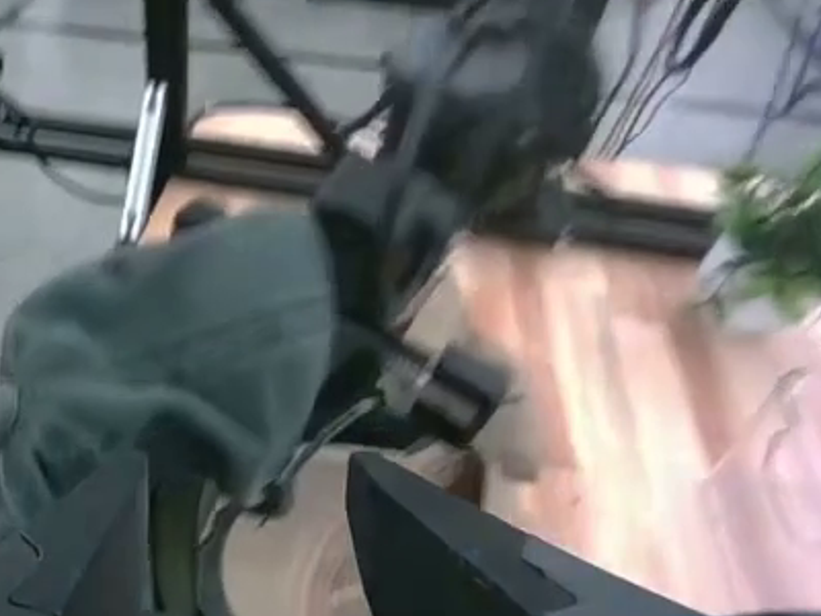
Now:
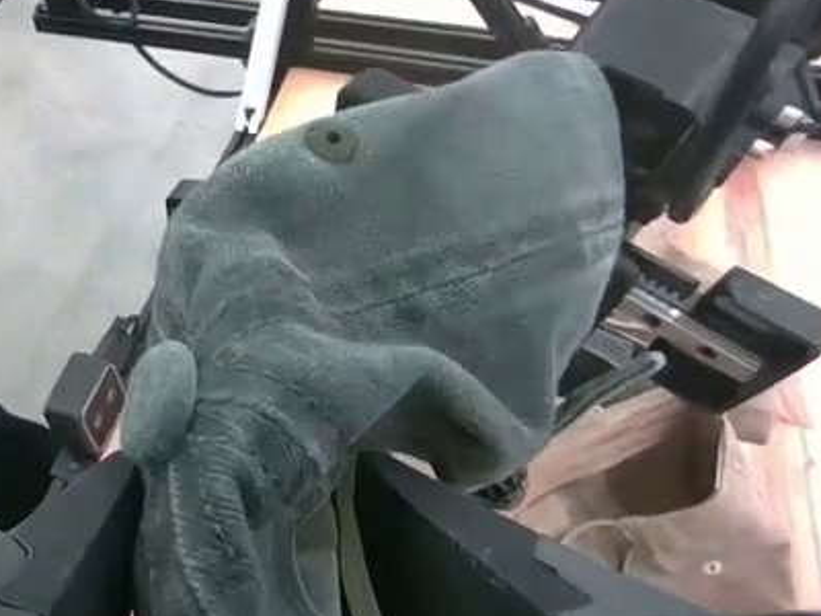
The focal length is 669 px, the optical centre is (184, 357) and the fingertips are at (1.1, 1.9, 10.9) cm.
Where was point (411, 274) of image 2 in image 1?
[174, 348]
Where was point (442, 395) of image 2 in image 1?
[192, 422]
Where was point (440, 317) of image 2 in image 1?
[195, 375]
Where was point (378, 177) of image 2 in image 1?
[148, 289]
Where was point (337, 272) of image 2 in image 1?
[125, 347]
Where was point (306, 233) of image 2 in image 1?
[102, 323]
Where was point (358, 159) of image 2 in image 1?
[133, 277]
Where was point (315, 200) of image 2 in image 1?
[106, 303]
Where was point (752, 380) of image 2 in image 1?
[473, 421]
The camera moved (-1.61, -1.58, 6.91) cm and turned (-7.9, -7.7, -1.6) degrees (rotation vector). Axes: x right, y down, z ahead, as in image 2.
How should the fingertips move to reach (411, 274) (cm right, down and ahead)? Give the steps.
Same point in image 1: (174, 348)
Lens distortion: small
With the camera's turn undone = (174, 348) rotated by (7.9, 7.7, 1.6) degrees = (266, 255)
Parallax in x = 266 - 411 = -145 px
Pixels from centre = 266 - 184 = 82 px
Depth = (focal length * move right - pixels from centre * move ahead) / parallax = (669 * (-1.61) - 82 * 6.91) / (-145) = (-1077.09 - 566.62) / (-145) = -1643.71 / (-145) = 11.3 cm
Right of the camera = (x - centre x) * depth / focal length = (411 - 184) * 11.3 / 669 = 3.8 cm
Down from the camera = (y - centre y) * depth / focal length = (274 - 357) * 11.3 / 669 = -1.4 cm
Offset = (right, down, depth) - fingertips = (3.8, -1.4, 11.3) - (1.1, 1.9, 10.9) = (2.7, -3.3, 0.4) cm
Would closing now pinch that exact spot? no
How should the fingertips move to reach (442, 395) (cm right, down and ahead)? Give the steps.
Same point in image 1: (192, 422)
Lens distortion: small
With the camera's turn undone = (192, 422) rotated by (7.9, 7.7, 1.6) degrees = (282, 331)
Parallax in x = 282 - 442 = -160 px
Pixels from centre = 282 - 184 = 98 px
Depth = (focal length * move right - pixels from centre * move ahead) / parallax = (669 * (-1.61) - 98 * 6.91) / (-160) = (-1077.09 - 677.18) / (-160) = -1754.27 / (-160) = 11.0 cm
Right of the camera = (x - centre x) * depth / focal length = (442 - 184) * 11.0 / 669 = 4.2 cm
Down from the camera = (y - centre y) * depth / focal length = (395 - 357) * 11.0 / 669 = 0.6 cm
Offset = (right, down, depth) - fingertips = (4.2, 0.6, 11.0) - (1.1, 1.9, 10.9) = (3.1, -1.3, 0.1) cm
Would closing now pinch that exact spot? maybe
